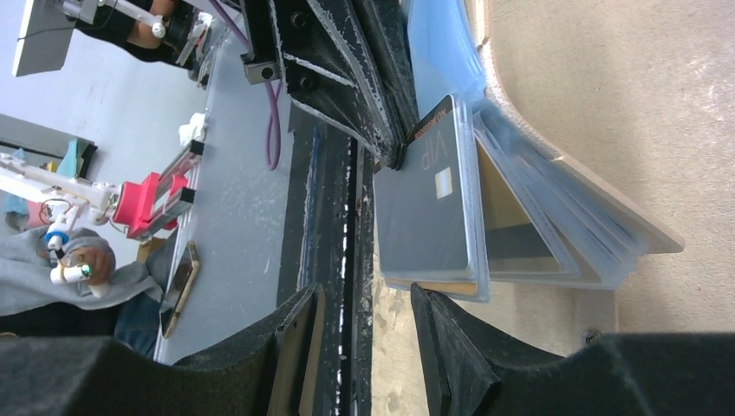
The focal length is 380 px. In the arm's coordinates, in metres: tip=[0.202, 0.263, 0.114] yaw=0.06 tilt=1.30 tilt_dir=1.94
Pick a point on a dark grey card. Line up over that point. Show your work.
Dark grey card: pixel (428, 209)
Spot straight below the gripper: (508, 327)
Error right in the picture ≈ 0.034 m (measured in the arm's xy plane; from this camera angle, the point appears left of the landing spot)
Error up in the picture ≈ 0.028 m
Picture right, in the arm's axes = (cos(yaw), sin(yaw)) = (cos(0.06), sin(0.06)) = (0.998, 0.060)
Picture up, in the arm's axes = (-sin(yaw), cos(yaw)) = (-0.060, 0.998)
Move = error right · picture right + error up · picture up = 0.034 · (0.998, 0.060) + 0.028 · (-0.060, 0.998) = (0.032, 0.030) m
Goal = tip + move = (0.202, 0.263) + (0.032, 0.030) = (0.234, 0.293) m
Length of the move = √(0.032² + 0.030²) = 0.044 m
Lined up before the move (within 0.02 m)? 0.044 ≥ 0.02, so no
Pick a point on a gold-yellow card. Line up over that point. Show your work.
Gold-yellow card: pixel (507, 204)
Spot straight below the gripper: (508, 327)
Error right in the picture ≈ 0.061 m
Error up in the picture ≈ 0.023 m
Picture right, in the arm's axes = (cos(yaw), sin(yaw)) = (cos(0.06), sin(0.06)) = (0.998, 0.060)
Picture up, in the arm's axes = (-sin(yaw), cos(yaw)) = (-0.060, 0.998)
Move = error right · picture right + error up · picture up = 0.061 · (0.998, 0.060) + 0.023 · (-0.060, 0.998) = (0.059, 0.027) m
Goal = tip + move = (0.202, 0.263) + (0.059, 0.027) = (0.261, 0.290) m
Length of the move = √(0.059² + 0.027²) = 0.065 m
Lined up before the move (within 0.02 m)? 0.065 ≥ 0.02, so no
